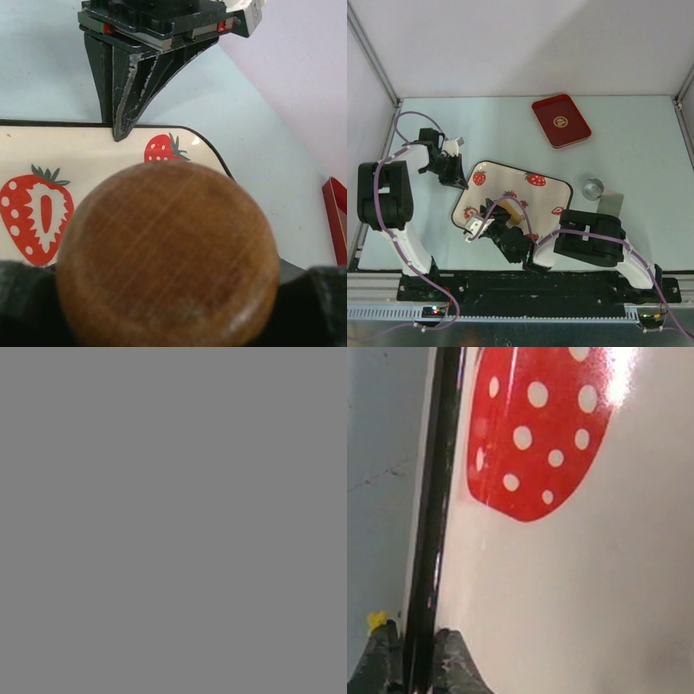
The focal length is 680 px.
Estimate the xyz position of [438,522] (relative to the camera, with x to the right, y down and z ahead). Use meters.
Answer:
(-0.018, 0.000, 0.142)

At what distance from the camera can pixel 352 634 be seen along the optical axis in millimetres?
149

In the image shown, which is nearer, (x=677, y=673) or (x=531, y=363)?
(x=531, y=363)

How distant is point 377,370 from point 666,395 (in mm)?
72

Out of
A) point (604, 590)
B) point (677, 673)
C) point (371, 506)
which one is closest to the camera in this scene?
point (371, 506)

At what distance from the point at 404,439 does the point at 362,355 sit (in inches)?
0.77

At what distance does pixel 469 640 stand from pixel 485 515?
33mm

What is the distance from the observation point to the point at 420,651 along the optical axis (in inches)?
4.93

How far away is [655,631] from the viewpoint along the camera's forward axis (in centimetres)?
20.7

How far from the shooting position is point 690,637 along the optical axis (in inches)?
8.57

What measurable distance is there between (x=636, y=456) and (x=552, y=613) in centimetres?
4.4

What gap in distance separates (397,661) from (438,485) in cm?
3.9

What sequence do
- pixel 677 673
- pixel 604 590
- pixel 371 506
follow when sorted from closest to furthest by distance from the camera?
pixel 371 506 < pixel 604 590 < pixel 677 673

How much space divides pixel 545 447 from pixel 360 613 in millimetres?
55

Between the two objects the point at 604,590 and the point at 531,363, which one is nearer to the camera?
the point at 531,363

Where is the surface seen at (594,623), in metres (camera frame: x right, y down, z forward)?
(0.020, 0.028, 0.189)

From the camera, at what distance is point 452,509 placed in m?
0.145

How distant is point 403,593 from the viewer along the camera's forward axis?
0.500 feet

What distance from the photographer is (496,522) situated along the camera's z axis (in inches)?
6.03

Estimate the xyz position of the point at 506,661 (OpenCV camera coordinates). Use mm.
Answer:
(-4, 36, 175)

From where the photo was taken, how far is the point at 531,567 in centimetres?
16.6

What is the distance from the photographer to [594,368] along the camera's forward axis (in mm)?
150
